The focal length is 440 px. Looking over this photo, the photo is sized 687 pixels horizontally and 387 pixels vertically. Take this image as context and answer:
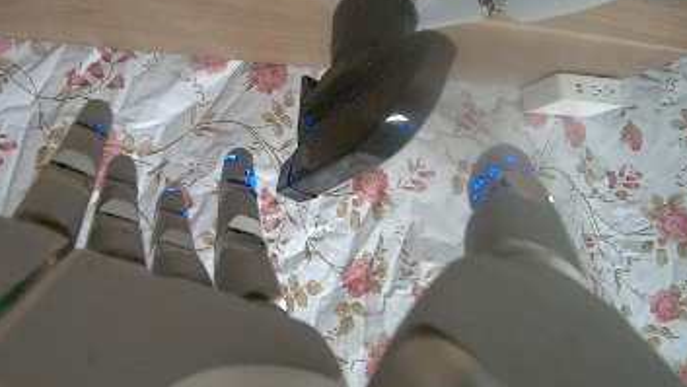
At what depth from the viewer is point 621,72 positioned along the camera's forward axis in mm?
830

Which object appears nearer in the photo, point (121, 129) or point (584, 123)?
point (121, 129)

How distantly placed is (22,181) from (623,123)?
3.184 feet

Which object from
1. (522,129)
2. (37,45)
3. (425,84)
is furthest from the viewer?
(522,129)

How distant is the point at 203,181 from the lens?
0.56 m

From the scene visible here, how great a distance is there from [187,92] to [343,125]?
1.564 ft

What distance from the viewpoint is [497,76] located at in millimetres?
787

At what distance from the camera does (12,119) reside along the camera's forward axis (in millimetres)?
466

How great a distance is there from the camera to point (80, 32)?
1.558ft

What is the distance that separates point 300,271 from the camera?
0.59 m

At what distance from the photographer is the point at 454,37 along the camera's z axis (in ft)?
2.04

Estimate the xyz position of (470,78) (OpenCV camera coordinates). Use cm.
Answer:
(20.0, -17.8, 78.2)

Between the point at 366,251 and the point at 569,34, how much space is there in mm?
380

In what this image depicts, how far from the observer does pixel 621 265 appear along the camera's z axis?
0.85 metres

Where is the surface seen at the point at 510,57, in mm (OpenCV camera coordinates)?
(239, -189, 711)

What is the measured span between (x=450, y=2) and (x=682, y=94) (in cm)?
84.7

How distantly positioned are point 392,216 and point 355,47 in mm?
498

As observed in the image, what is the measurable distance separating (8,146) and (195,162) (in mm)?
232

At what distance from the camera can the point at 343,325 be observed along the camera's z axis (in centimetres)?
60.0

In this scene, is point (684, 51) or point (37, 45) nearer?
point (37, 45)

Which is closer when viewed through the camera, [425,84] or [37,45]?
[425,84]

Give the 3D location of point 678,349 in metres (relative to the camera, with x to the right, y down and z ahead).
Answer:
(0.520, 0.230, 0.842)

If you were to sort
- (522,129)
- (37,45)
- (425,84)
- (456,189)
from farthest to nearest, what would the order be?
(522,129) > (456,189) > (37,45) > (425,84)
